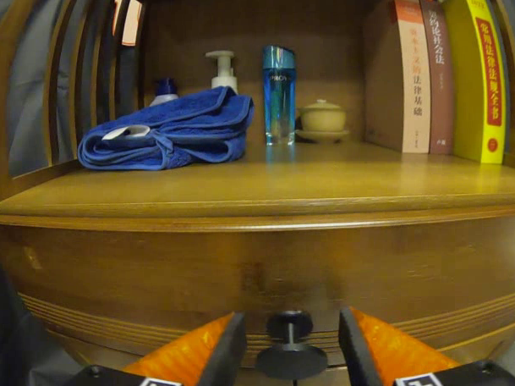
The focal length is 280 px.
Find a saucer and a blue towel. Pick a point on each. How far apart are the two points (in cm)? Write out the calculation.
Saucer: at (318, 136), depth ≈ 41.1 cm
Blue towel: at (198, 124), depth ≈ 24.6 cm
Gap across the image ≈ 13.7 cm
Depth gap = 41.1 - 24.6 = 16.5 cm
Straight-line distance = √(gap across the image² + depth gap²) = √(13.7² + 16.5²) = 21.4 cm
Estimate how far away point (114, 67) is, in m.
0.32
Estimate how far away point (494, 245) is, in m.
0.14
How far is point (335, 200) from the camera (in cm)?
14.5
